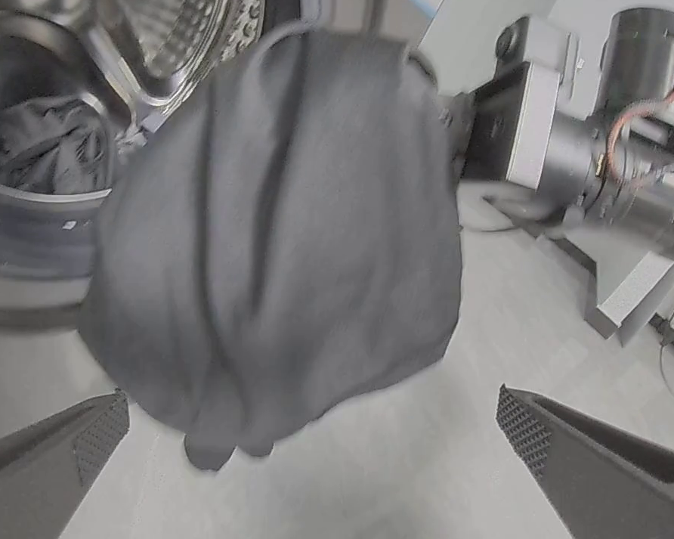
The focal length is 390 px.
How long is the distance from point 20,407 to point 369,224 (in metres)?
0.42

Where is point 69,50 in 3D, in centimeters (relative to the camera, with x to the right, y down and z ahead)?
(-33.1, -26.0, 36.8)

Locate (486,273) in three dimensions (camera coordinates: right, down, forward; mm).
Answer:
(592, 25, 1531)

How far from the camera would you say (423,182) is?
14.9 centimetres

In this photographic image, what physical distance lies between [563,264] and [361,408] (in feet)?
6.66

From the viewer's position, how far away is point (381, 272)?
160mm

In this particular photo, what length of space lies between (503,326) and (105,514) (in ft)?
3.90

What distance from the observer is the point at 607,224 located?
0.18 m

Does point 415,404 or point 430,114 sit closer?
point 430,114

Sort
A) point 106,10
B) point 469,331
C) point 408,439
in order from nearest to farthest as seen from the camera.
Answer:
point 106,10
point 408,439
point 469,331

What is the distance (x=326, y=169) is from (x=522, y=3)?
218.5cm

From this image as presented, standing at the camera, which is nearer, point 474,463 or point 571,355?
point 474,463

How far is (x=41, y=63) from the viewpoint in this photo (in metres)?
0.36

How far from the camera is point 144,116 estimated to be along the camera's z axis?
51.7cm

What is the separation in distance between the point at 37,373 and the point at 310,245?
34.4 centimetres

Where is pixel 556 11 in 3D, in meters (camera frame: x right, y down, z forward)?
(1.416, -1.538, 1.945)

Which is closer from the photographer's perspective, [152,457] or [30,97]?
[30,97]

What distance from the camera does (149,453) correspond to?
47.8cm

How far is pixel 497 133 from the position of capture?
0.14 meters

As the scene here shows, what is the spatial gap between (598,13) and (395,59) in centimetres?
272.7

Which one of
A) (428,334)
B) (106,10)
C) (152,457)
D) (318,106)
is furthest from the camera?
(152,457)

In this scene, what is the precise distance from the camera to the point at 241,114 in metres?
0.14

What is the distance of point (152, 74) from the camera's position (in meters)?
0.49
